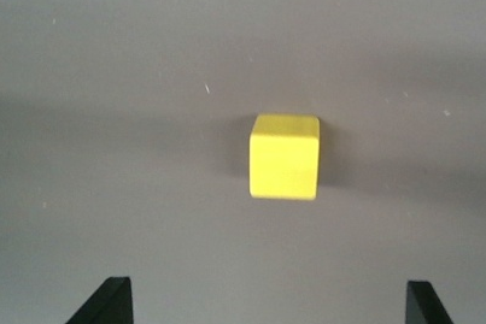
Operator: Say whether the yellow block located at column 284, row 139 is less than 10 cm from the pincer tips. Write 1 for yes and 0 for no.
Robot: 0
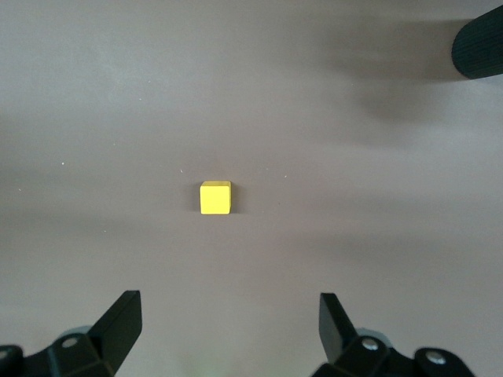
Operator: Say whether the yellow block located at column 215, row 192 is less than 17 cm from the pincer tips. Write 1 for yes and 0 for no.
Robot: 0
